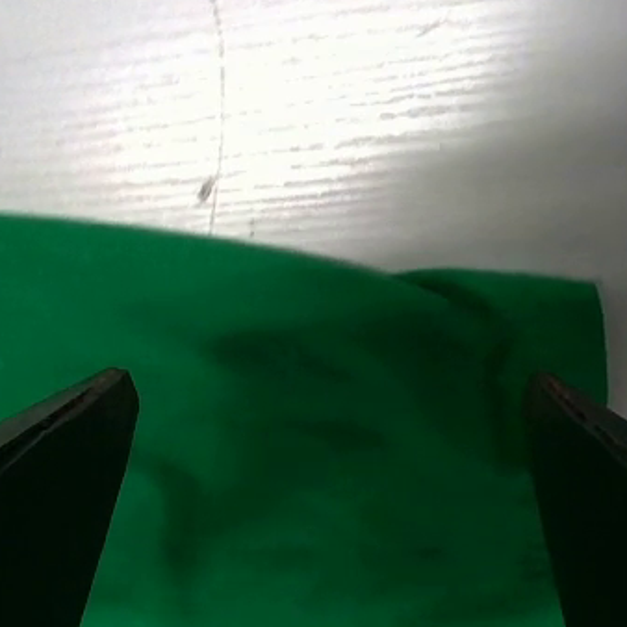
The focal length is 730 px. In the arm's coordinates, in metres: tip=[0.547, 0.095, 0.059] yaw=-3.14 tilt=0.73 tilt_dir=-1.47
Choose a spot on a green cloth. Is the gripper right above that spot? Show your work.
Green cloth: at (323, 572)
Going straight down, the gripper lands at: (348, 347)
Offset right in the image ≈ -0.007 m
Offset up in the image ≈ -0.065 m
Image right, in the arm's axes = (cos(yaw), sin(yaw)) = (cos(-3.14), sin(-3.14)) = (-1.000, -0.002)
Image up, in the arm's axes = (-sin(yaw), cos(yaw)) = (0.002, -1.000)
Move = offset right · image right + offset up · image up = -0.007 · (-1.000, -0.002) + (-0.065) · (0.002, -1.000) = (0.007, 0.065) m
Goal = tip + move = (0.547, 0.095) + (0.007, 0.065) = (0.554, 0.160) m
Length of the move = √(0.007² + 0.065²) = 0.065 m
Lined up (within 0.02 m)? 0.065 ≥ 0.02, so no
